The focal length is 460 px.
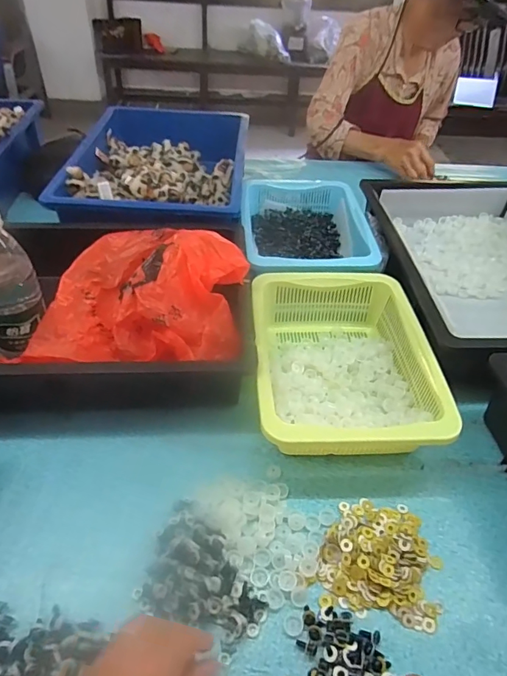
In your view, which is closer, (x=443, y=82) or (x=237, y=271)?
(x=237, y=271)

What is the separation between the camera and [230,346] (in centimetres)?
55.9

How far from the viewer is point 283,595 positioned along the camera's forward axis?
0.41m

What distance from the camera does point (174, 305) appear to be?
565 mm

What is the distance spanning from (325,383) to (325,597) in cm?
24.1

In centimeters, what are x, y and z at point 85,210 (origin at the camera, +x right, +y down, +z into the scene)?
(-27.5, -20.8, 75.3)

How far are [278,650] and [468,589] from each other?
18.6 cm

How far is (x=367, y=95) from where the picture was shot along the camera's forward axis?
128.3 centimetres

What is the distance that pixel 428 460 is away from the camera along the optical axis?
0.53 metres

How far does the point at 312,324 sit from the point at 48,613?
18.82 inches

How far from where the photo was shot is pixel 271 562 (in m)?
0.43

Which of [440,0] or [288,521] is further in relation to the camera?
[440,0]

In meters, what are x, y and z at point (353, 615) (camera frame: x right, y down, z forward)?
(0.087, 0.242, 0.402)

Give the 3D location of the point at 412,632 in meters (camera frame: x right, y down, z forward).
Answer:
(0.137, 0.253, 0.397)

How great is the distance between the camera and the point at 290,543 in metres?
0.44

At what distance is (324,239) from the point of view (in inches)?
33.13

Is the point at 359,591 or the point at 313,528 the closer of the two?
the point at 359,591

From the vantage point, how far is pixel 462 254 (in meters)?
0.82

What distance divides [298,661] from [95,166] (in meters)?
0.89

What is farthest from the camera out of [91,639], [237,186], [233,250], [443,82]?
[443,82]

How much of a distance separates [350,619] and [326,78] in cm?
125.4

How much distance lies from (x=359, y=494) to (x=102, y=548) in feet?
0.87

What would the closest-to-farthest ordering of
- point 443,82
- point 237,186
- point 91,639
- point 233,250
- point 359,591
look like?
point 91,639 < point 359,591 < point 233,250 < point 237,186 < point 443,82
